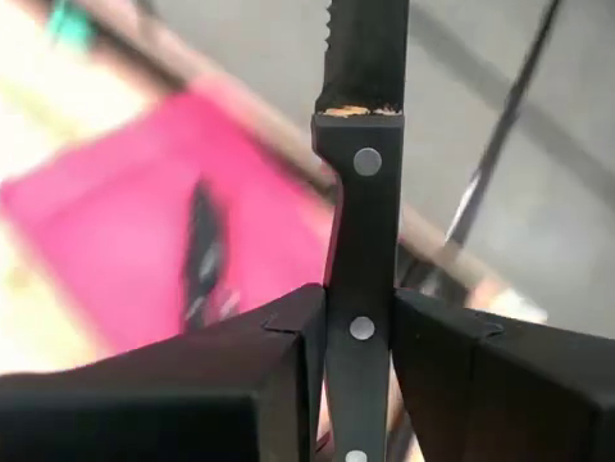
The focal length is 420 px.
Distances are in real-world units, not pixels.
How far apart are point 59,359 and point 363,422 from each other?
12.03 inches

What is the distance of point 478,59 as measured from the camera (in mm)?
1823

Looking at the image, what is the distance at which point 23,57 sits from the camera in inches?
14.51

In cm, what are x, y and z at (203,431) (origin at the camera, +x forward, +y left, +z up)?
(3.6, 0.9, -1.7)

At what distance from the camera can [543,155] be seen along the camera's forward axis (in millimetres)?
1818

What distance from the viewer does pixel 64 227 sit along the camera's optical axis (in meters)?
0.348

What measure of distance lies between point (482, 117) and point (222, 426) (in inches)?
76.12

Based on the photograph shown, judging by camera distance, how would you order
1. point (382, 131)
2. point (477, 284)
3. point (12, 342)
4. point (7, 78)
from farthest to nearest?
point (477, 284), point (7, 78), point (12, 342), point (382, 131)

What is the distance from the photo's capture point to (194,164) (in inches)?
15.61

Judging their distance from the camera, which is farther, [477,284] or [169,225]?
[477,284]

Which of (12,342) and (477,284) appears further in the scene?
(477,284)

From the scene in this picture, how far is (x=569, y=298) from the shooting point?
1661 mm

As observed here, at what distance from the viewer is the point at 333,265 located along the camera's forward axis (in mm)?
98

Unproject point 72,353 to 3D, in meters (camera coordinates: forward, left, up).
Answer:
(0.329, 0.183, -0.095)

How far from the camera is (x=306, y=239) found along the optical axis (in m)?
0.412

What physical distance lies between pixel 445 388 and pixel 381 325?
0.029 meters

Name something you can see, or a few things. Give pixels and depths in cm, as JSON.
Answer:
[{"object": "black-handled knife", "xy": [361, 257], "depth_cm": 9.7}]

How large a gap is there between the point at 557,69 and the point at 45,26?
227.3 centimetres
